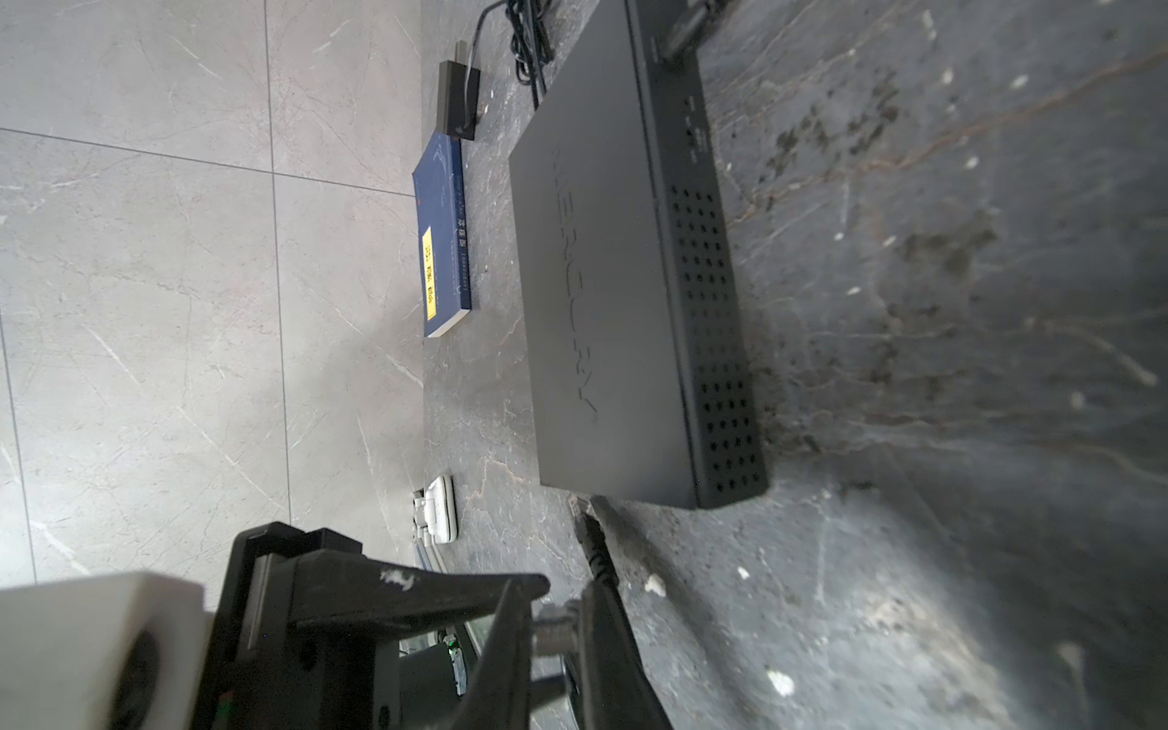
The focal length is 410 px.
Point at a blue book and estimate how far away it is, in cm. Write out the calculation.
Location: (444, 254)
Edges: (434, 132), (448, 329)
Span in pixels = sqrt((448 - 434)^2 + (329 - 132)^2) = 197 px
Actual span ≈ 19.0 cm
Depth = focal length * actual span / span in pixels = 410 * 19.0 / 197 = 39.5 cm
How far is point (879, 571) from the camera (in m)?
0.095
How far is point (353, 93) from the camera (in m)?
0.576
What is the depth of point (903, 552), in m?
0.091
